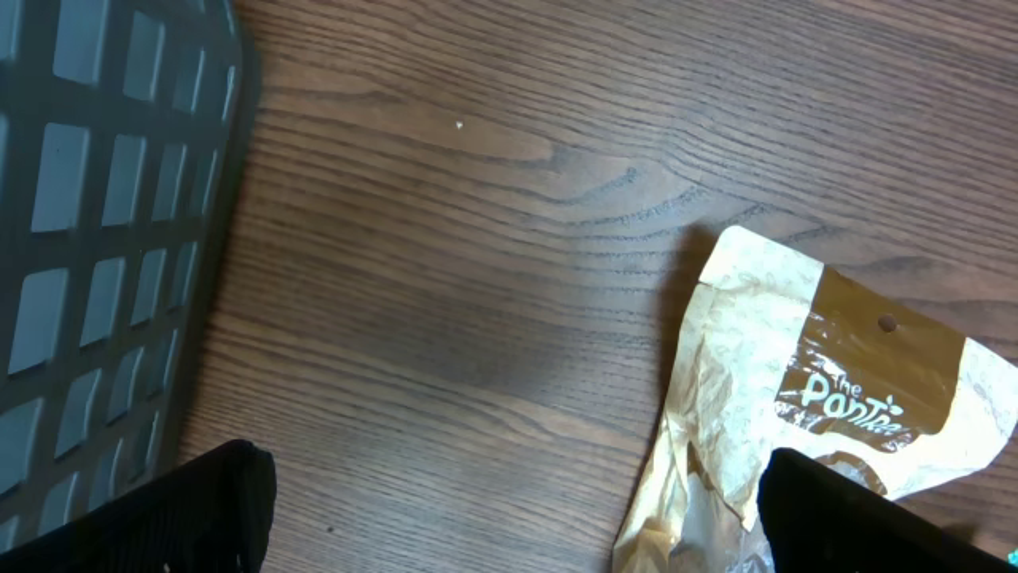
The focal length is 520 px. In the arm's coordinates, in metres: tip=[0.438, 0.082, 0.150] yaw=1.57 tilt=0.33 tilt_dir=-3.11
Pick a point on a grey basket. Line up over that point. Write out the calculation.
Grey basket: pixel (96, 239)
Where the gripper would land: (511, 317)
Error right in the picture ≈ -0.114 m
Error up in the picture ≈ 0.040 m
Picture right, in the arm's axes = (cos(yaw), sin(yaw)) = (cos(1.57), sin(1.57)) = (0.001, 1.000)
Picture up, in the arm's axes = (-sin(yaw), cos(yaw)) = (-1.000, 0.001)
Move = error right * picture right + error up * picture up = -0.114 * (0.001, 1.000) + 0.040 * (-1.000, 0.001) = (-0.040, -0.114) m
Target = tip + move = (0.438, 0.082) + (-0.040, -0.114) = (0.398, -0.032) m
Length of the move = sqrt((-0.040)^2 + (-0.114)^2) = 0.121 m
Lined up to begin with (within 0.02 m)? 0.121 >= 0.02, so no
